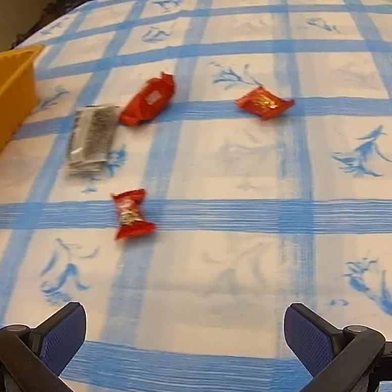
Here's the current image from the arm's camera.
Measure the large red packet at pixel [148, 99] for me, longest side. Measure in cm.
6.5 cm
Give me the range from the camera to the grey-black packet at pixel [91, 138]. Measure in cm.
33.0 cm
depth from camera for the large red packet at pixel [148, 99]
Measure in cm.
34.4 cm
